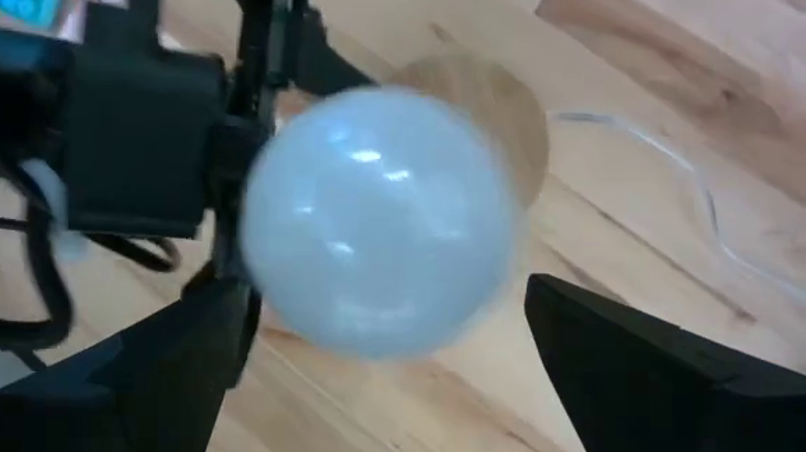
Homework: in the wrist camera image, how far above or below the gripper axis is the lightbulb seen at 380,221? 2.3cm up
